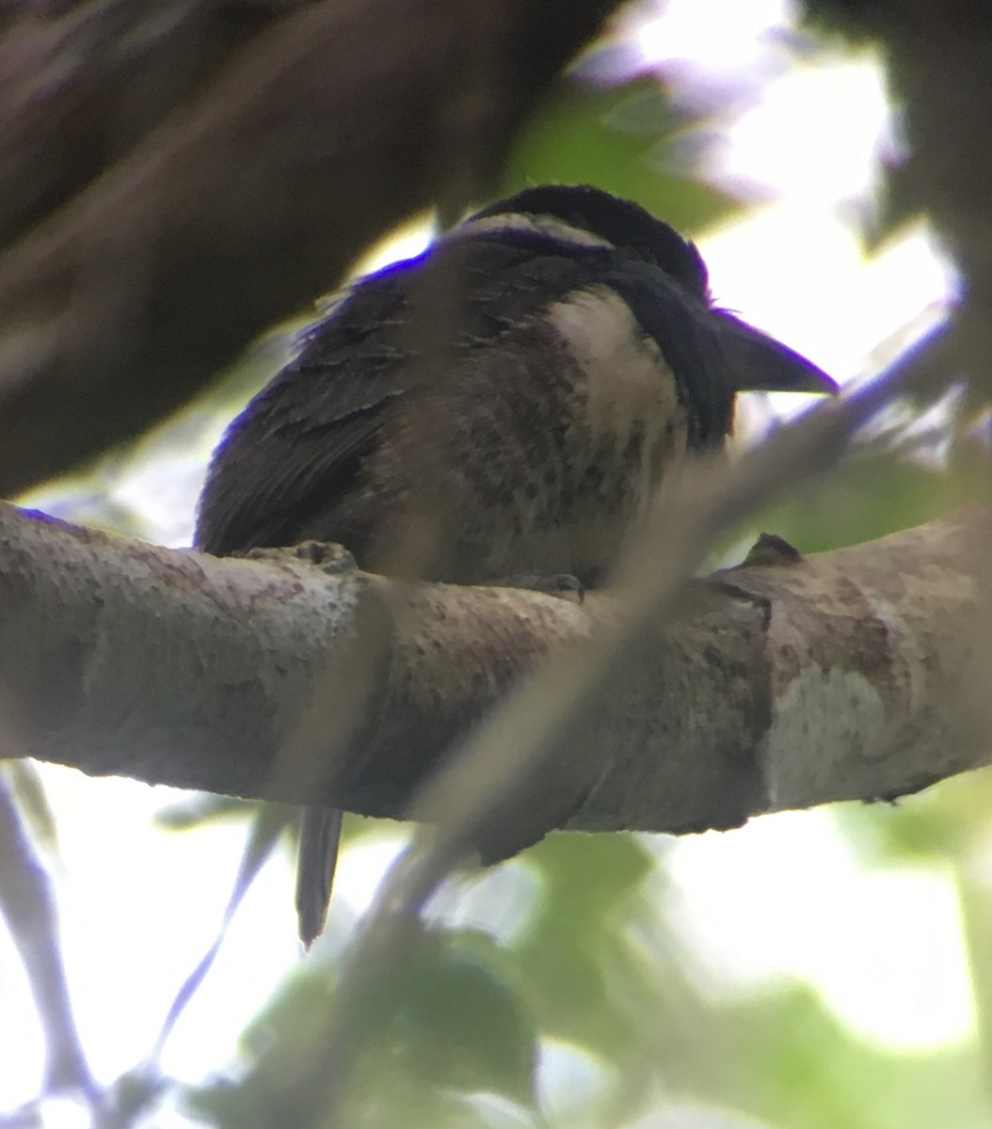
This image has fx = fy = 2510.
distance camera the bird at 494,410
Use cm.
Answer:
Around 41.6 cm.
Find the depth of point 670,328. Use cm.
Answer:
Around 45.7 cm.
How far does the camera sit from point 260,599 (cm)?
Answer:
Around 33.0 cm.
